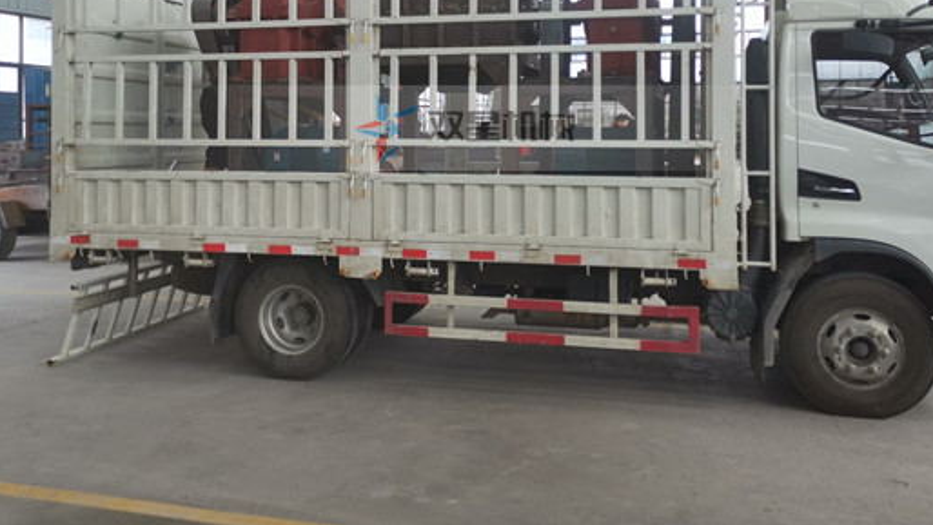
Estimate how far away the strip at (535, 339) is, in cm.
527.4
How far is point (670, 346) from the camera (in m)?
5.085
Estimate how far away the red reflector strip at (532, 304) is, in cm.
527.7
